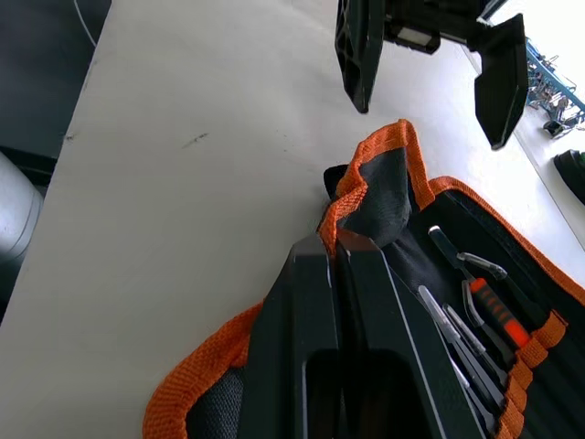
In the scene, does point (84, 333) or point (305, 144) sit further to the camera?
point (305, 144)

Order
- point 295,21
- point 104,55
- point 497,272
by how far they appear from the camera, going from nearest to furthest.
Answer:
point 104,55, point 497,272, point 295,21

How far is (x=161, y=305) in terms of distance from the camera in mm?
100

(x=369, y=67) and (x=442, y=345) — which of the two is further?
(x=369, y=67)

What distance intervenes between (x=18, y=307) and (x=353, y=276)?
0.084 m

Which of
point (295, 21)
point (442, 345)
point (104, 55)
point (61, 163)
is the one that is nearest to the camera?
point (442, 345)

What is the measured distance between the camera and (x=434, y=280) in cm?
16.9

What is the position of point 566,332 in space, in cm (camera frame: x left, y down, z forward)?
(-13.9, 5.8, 17.9)

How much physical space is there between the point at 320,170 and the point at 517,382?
128 mm

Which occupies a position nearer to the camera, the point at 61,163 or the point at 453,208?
the point at 61,163

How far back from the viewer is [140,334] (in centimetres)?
9.3

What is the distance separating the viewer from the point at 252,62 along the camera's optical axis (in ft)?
0.632

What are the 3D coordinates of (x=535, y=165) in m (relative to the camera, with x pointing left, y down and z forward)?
(-0.253, -0.054, 0.368)

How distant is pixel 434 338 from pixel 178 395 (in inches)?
2.35

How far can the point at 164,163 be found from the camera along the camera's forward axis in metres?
0.136

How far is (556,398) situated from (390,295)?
0.488 ft

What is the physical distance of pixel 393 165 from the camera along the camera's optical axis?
158 millimetres

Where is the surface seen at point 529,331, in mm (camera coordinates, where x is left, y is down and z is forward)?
(-116, 56, 173)

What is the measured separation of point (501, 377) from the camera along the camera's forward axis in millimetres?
154

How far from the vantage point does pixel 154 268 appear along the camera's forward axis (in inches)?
4.29

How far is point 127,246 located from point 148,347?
34mm

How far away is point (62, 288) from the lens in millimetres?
96

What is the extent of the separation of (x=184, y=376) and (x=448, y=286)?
0.434 ft
